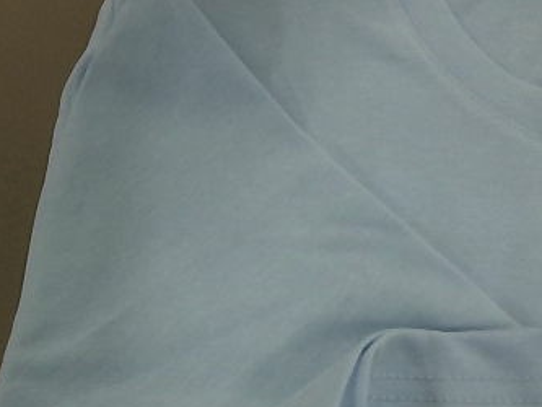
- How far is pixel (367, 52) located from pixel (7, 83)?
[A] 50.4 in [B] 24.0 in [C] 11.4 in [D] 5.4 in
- [D] 5.4 in
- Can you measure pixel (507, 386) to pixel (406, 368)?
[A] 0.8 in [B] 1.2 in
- [B] 1.2 in
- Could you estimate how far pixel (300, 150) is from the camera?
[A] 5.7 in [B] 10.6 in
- [B] 10.6 in
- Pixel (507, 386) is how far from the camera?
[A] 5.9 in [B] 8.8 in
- [B] 8.8 in
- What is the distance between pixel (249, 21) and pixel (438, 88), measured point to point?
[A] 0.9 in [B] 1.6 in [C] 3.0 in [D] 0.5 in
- [C] 3.0 in
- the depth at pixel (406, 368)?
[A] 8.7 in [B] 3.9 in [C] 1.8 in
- [A] 8.7 in
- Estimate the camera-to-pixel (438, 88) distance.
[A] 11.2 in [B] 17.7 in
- [A] 11.2 in
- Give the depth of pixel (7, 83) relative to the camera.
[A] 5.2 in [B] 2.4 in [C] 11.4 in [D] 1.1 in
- [C] 11.4 in
